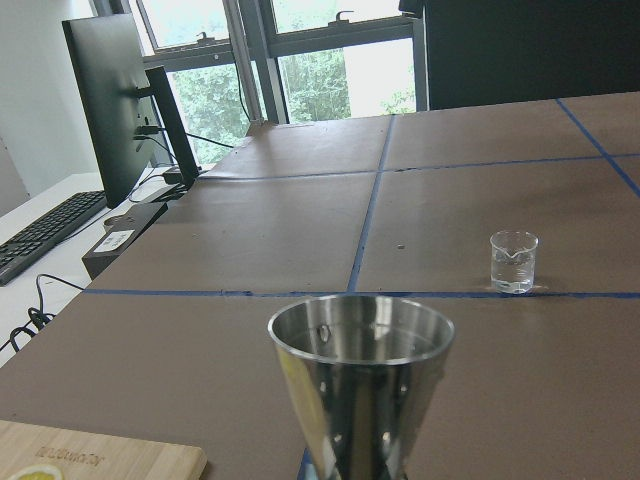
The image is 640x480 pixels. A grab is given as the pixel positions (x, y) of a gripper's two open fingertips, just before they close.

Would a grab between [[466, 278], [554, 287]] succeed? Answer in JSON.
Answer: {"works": false, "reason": "slips"}

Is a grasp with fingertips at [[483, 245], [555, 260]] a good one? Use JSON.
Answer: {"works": true}

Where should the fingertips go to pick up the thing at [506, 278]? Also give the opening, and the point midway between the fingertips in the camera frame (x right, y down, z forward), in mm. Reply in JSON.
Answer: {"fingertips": [[480, 259], [546, 264]], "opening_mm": 70, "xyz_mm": [221, 23, 535]}

